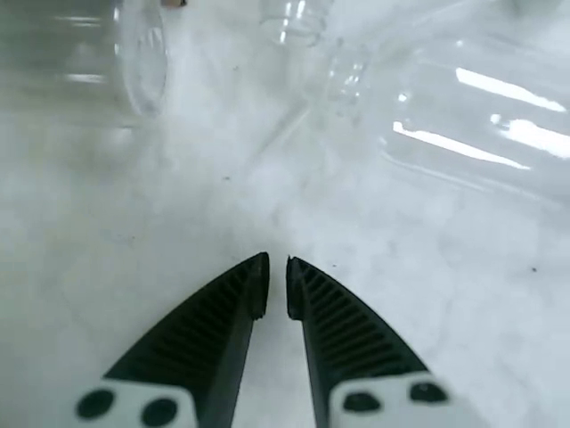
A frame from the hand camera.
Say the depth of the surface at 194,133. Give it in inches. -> about 5.3 in
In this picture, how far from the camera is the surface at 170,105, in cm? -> about 13.6 cm
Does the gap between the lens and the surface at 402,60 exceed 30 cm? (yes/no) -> no
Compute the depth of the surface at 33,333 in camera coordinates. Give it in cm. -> about 13.5 cm
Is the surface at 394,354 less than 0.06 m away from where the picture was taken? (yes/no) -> no
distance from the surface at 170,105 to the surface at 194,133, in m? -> about 0.012 m
